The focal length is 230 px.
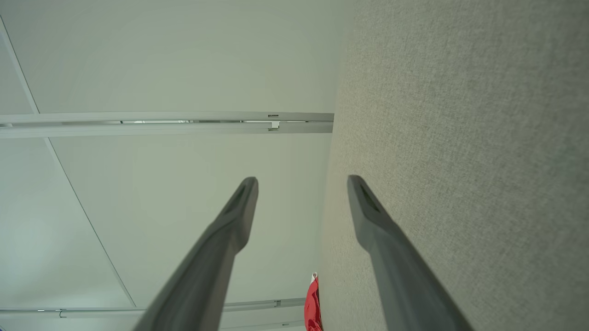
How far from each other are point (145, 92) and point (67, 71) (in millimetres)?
200

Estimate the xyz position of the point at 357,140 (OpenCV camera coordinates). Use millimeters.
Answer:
(77, -29, 284)

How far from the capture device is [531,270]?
0.105 metres

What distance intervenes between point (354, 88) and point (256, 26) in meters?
0.384

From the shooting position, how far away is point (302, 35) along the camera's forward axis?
579mm

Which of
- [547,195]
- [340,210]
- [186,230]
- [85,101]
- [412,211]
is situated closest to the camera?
[547,195]

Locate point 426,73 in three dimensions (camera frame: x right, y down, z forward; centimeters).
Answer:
(9.5, -6.6, 16.4)

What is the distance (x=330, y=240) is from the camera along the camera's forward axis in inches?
16.75

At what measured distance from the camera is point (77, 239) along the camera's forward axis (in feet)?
2.332

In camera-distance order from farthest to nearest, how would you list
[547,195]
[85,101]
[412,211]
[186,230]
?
[186,230] → [85,101] → [412,211] → [547,195]

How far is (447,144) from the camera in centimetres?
14.9

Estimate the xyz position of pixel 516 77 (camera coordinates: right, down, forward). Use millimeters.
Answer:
(108, -42, 107)

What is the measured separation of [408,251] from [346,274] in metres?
0.306

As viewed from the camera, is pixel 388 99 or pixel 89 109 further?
pixel 89 109

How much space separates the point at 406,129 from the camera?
0.617 ft

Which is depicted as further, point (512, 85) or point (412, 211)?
point (412, 211)

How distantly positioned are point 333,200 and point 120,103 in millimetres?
550

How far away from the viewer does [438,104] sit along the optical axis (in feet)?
0.506

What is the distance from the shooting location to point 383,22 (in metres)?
0.217

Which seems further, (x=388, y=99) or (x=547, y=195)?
(x=388, y=99)

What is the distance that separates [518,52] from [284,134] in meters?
0.605

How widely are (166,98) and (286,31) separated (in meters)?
0.348

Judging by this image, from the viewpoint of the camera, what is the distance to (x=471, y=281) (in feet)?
0.446
